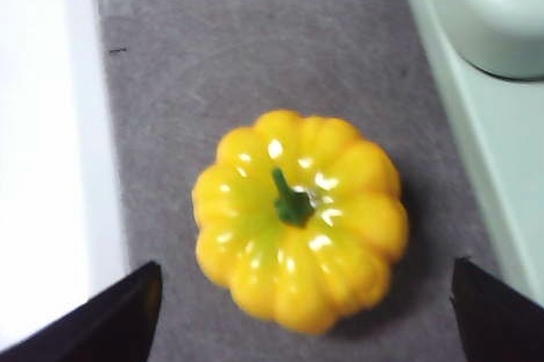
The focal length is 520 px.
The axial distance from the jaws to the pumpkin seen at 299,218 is 5.5 centimeters.
